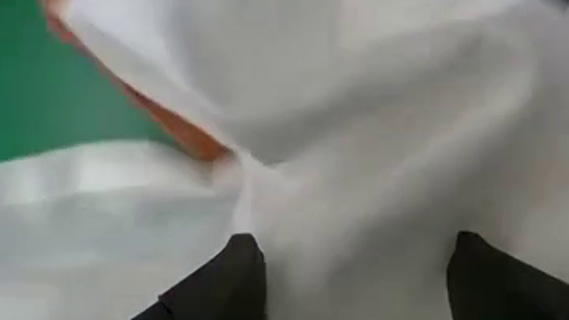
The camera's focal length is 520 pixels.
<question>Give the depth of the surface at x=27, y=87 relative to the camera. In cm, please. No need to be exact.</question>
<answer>16 centimeters.</answer>
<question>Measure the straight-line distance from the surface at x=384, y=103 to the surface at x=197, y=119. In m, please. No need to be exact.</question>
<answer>0.04 meters.</answer>
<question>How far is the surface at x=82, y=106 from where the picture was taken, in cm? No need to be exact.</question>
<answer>16 centimeters.</answer>
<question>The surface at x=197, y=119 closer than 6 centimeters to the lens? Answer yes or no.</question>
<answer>No.</answer>
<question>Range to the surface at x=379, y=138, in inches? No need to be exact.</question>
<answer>4 inches.</answer>
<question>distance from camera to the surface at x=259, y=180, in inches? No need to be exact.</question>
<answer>4 inches.</answer>
